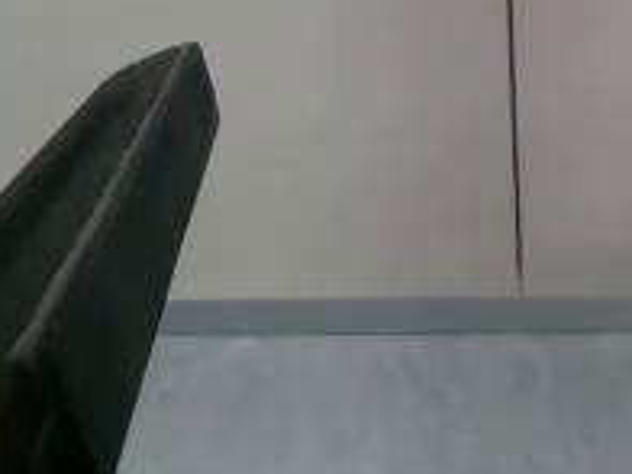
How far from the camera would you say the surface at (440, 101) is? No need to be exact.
Somewhere near 67cm.
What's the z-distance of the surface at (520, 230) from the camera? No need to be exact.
Somewhere near 75cm.
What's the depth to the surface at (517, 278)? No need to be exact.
I'd estimate 79cm.
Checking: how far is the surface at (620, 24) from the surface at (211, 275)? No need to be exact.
The distance is about 37cm.
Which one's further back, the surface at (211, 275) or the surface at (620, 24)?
I think the surface at (211, 275).
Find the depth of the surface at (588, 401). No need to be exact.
84cm from the camera.
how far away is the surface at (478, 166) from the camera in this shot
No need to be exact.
Approximately 71cm.
